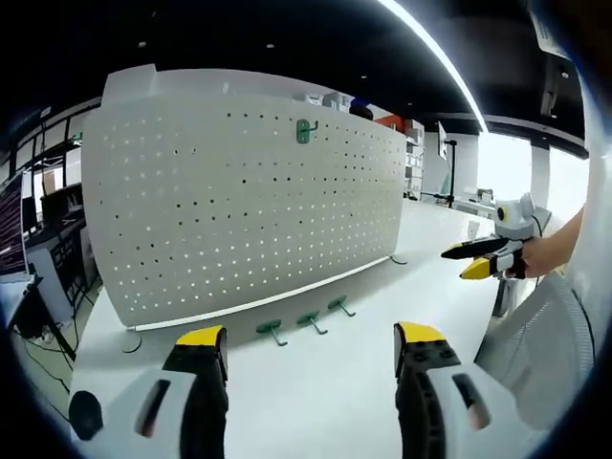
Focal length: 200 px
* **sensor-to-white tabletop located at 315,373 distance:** 226 mm
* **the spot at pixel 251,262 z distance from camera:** 336 mm
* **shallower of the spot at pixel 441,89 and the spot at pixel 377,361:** The spot at pixel 377,361
